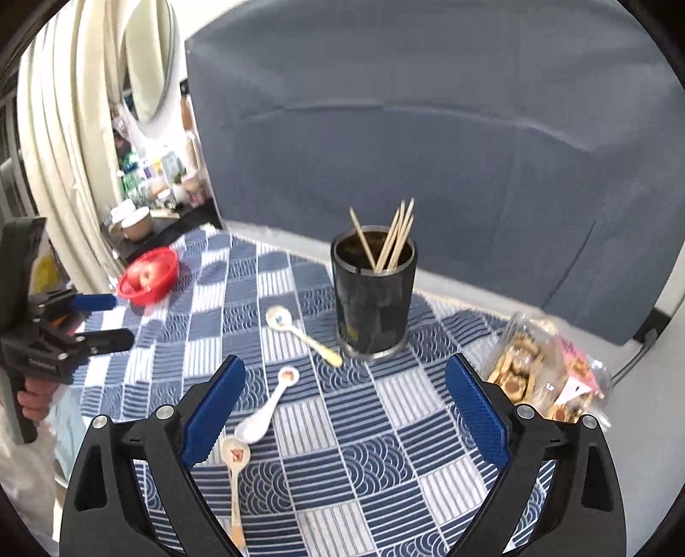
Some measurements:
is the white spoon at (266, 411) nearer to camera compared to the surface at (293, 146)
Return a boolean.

true

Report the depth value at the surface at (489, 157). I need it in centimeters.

The depth is 30.9 centimeters.

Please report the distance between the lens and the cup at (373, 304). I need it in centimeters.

The cup at (373, 304) sits about 31.3 centimeters away.

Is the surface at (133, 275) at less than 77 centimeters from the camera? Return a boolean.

true

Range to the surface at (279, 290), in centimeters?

That's 50.9 centimeters.

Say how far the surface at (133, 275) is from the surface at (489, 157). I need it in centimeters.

Around 74.9 centimeters.

